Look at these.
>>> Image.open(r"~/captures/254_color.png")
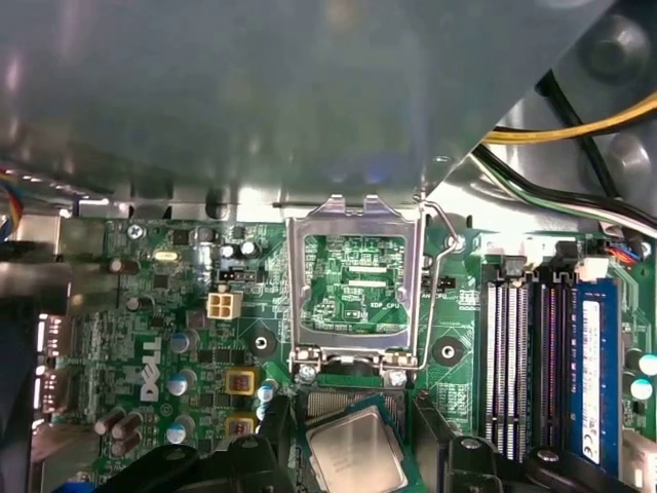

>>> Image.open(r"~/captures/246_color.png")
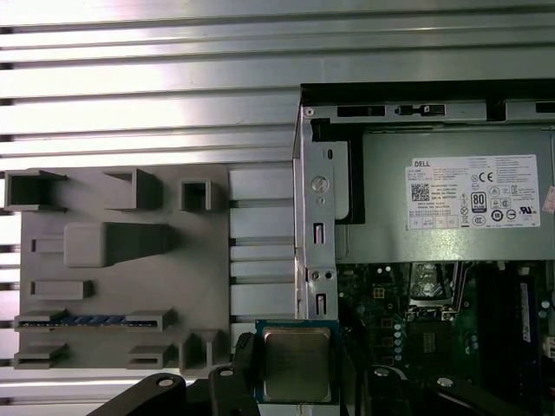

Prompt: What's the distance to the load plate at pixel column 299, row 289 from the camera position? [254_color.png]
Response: 15.1 cm

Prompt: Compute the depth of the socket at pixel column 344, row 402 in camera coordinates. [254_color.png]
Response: 15.9 cm

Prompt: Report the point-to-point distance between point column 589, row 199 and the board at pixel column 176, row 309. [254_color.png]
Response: 17.2 cm

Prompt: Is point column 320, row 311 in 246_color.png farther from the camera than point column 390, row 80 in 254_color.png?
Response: Yes

